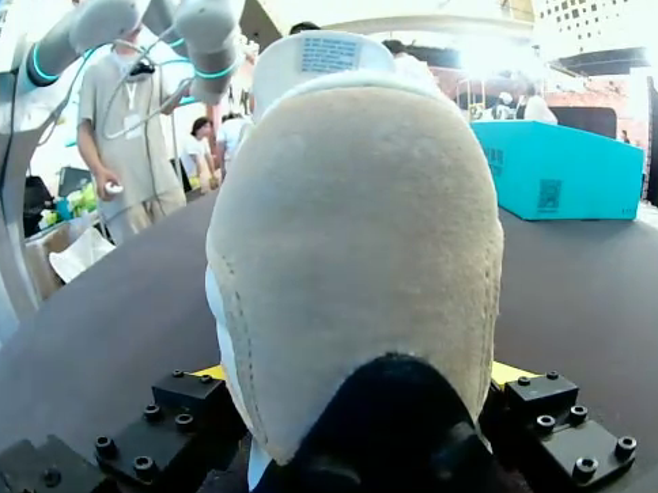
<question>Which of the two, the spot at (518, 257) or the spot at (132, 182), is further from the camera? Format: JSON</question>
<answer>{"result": "spot at (132, 182)"}</answer>
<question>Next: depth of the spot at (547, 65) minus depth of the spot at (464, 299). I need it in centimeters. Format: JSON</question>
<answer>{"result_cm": 367.1}</answer>
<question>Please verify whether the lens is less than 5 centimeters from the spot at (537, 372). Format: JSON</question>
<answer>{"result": false}</answer>
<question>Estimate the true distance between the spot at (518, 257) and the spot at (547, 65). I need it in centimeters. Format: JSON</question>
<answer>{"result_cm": 667.0}</answer>
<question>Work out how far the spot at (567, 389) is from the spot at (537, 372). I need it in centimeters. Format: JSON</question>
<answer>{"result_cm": 7.3}</answer>
